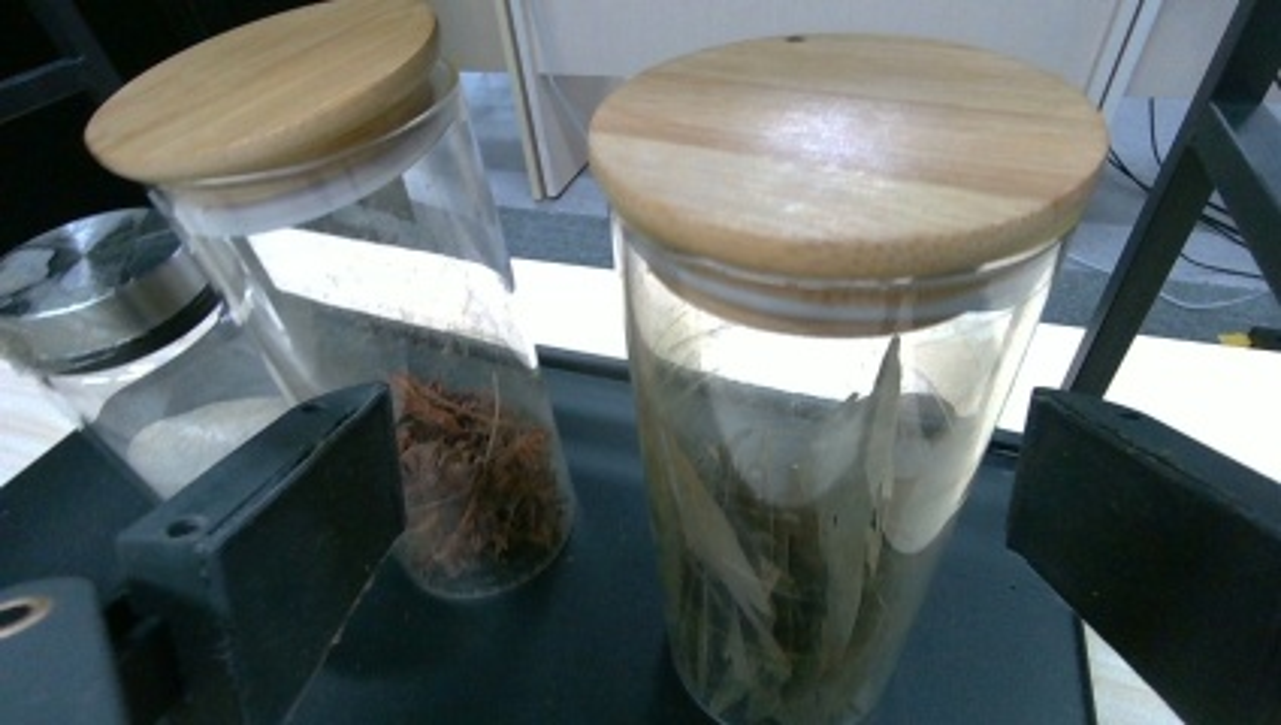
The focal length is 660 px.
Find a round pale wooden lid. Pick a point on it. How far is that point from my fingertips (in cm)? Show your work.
Where the fingertips would meet: pixel (691, 401), depth ≈ 11.2 cm
Round pale wooden lid: pixel (829, 158), depth ≈ 8.1 cm
Ahead = object depth − fingertip depth = 8.1 − 11.2 = -3.1 cm
Right of the fingertips ≈ 1.5 cm
Down from the fingertips ≈ -3.2 cm
Straight-line distance = √(ahead² + right² + down²) = √((-3.1)² + 1.5² + (-3.2)²) = 4.7 cm
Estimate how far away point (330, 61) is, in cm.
12.2
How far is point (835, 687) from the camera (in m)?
0.157
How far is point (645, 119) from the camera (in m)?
0.093
